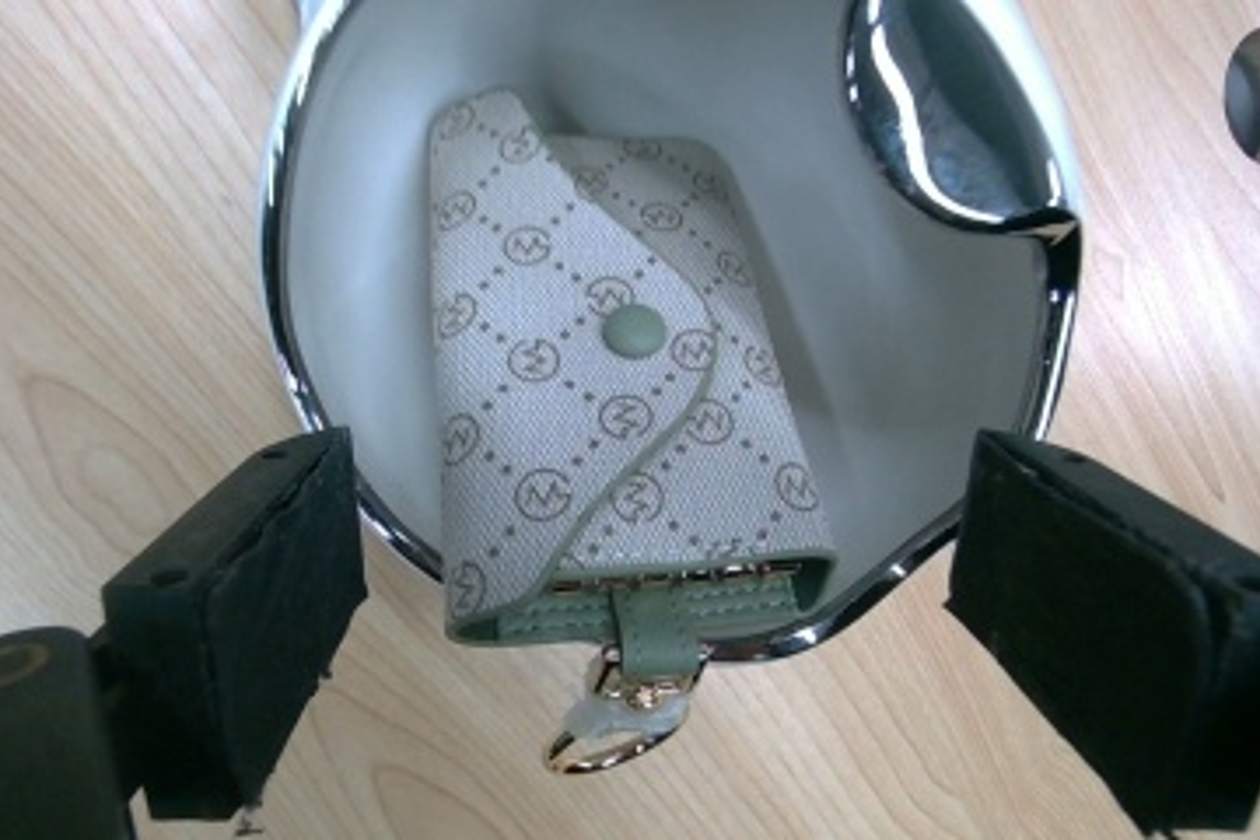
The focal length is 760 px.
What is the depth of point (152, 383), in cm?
17.7
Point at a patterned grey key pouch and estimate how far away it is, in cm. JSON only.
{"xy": [635, 523], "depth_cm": 11.8}
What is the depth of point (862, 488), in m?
0.144
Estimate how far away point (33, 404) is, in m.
0.170
